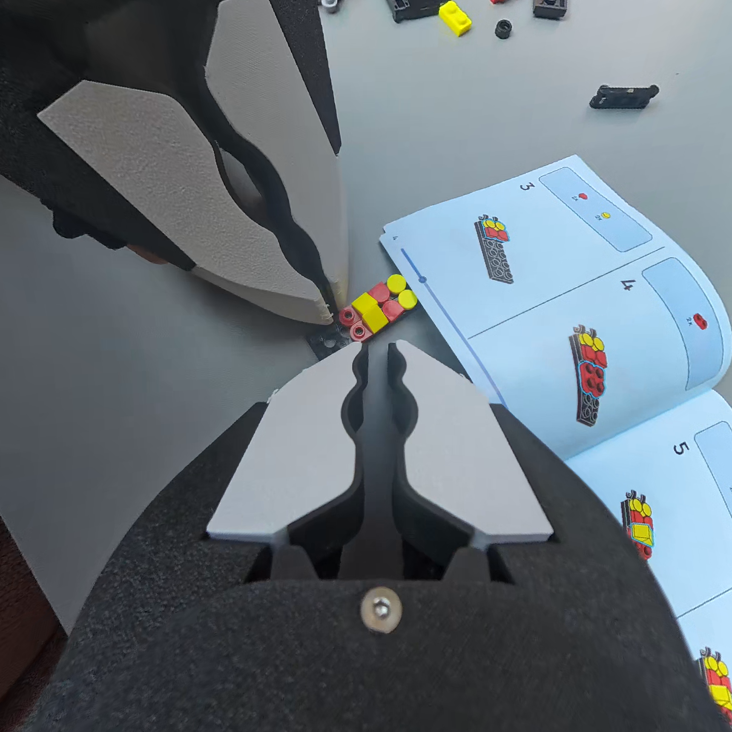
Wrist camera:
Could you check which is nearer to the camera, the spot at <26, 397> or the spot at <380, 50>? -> The spot at <26, 397>
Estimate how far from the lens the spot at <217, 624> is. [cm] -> Around 4.8 centimetres
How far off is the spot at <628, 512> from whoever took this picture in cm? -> Around 13.3 centimetres
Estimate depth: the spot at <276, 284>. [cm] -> Around 11.5 centimetres
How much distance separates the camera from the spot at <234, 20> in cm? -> Around 8.7 centimetres
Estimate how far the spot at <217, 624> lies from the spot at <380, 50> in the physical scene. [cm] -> Around 23.0 centimetres
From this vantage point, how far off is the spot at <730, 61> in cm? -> Around 17.1 centimetres
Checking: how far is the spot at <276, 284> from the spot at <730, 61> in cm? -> Around 25.9 centimetres
